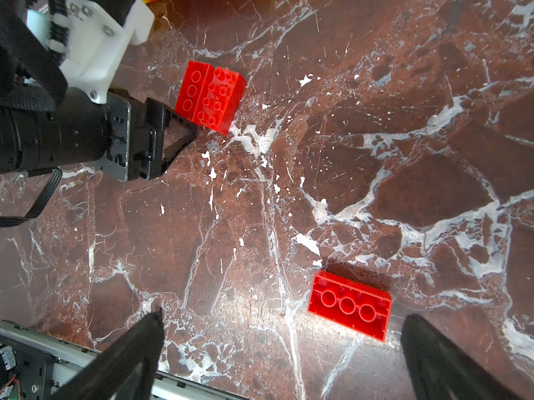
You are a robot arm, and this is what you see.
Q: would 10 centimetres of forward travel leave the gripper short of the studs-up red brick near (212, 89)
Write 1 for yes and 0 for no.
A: 1
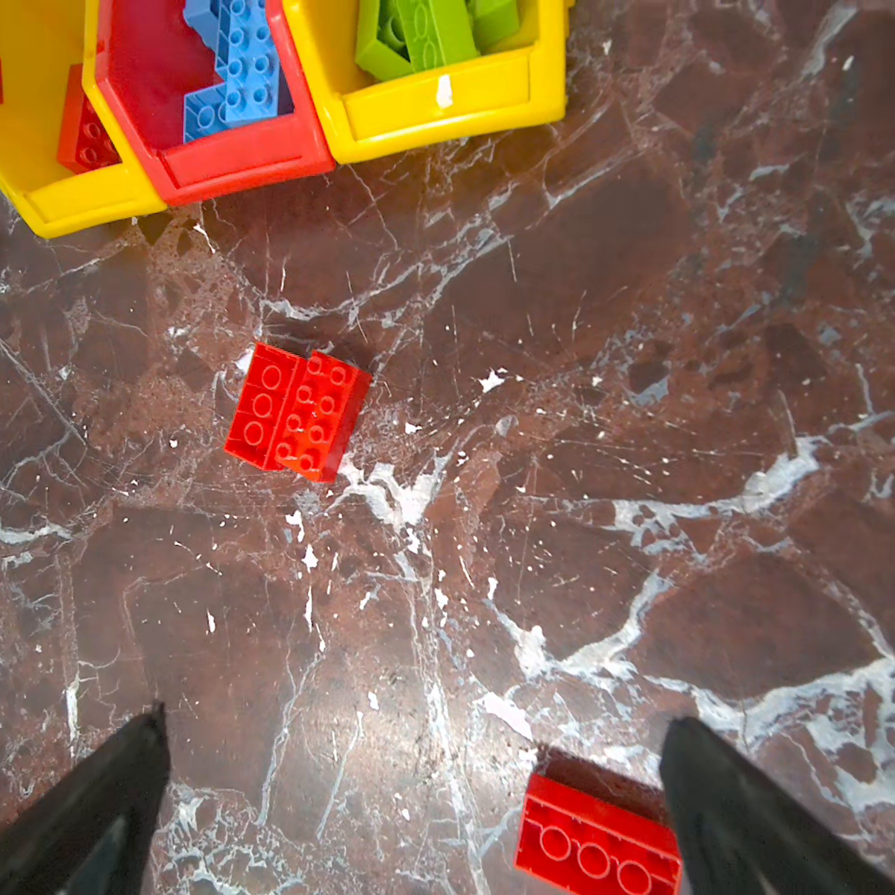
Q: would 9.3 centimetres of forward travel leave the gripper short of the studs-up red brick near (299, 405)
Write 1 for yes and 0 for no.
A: 1
